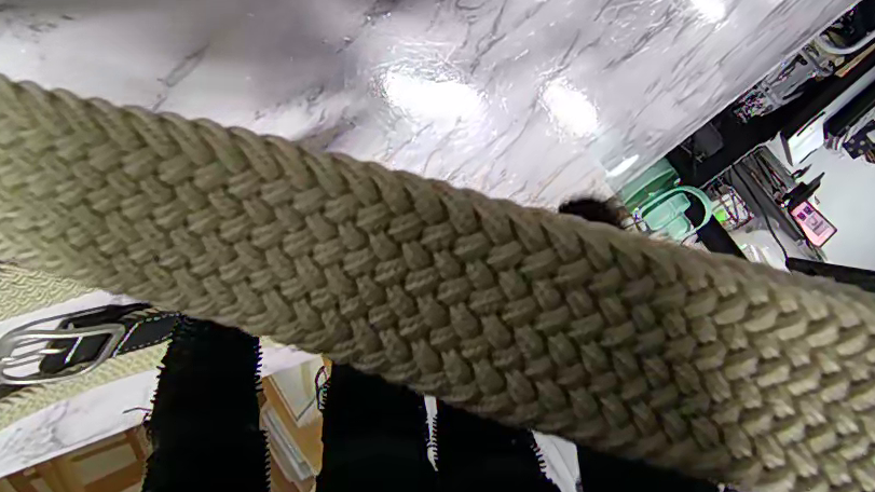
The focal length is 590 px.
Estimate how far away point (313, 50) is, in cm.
19.3
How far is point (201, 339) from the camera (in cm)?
11.2
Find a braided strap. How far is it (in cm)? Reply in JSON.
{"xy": [479, 317], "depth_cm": 8.0}
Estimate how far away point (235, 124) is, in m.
0.200
